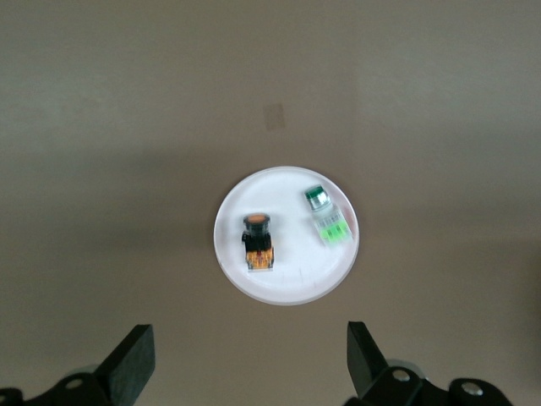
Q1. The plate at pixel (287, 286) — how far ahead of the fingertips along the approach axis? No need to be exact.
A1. 28cm

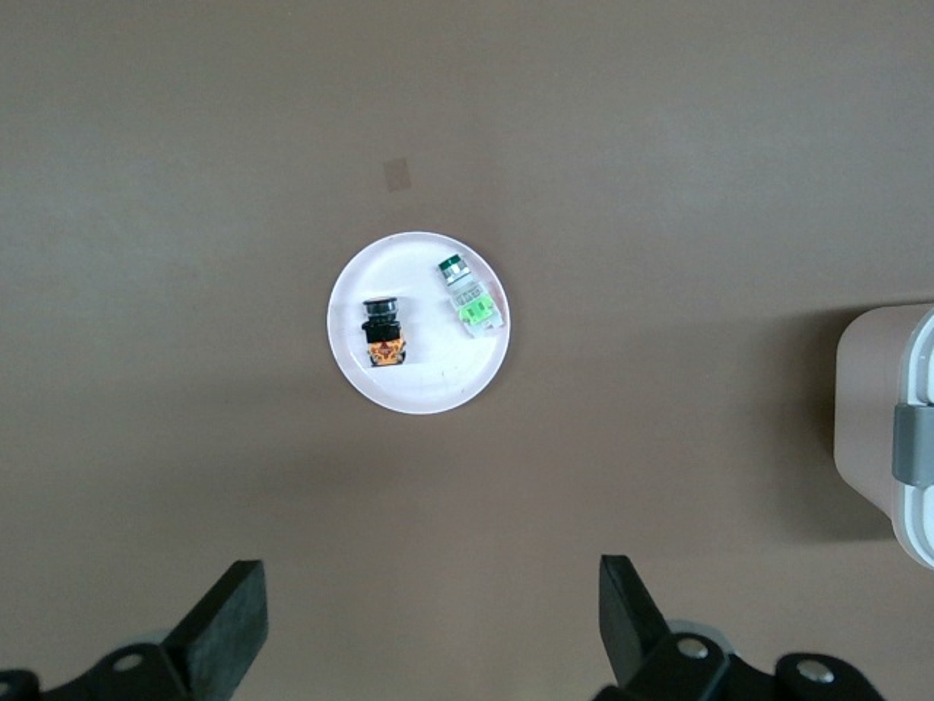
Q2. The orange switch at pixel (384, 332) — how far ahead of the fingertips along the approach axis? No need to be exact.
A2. 40cm

